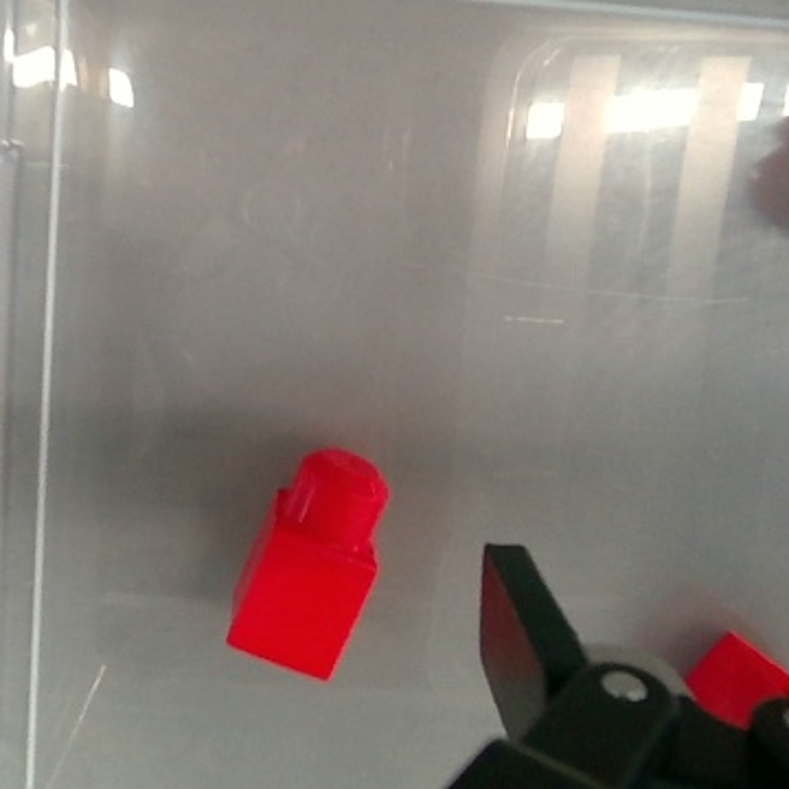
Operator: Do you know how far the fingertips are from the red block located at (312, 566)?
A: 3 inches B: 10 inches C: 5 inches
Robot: A
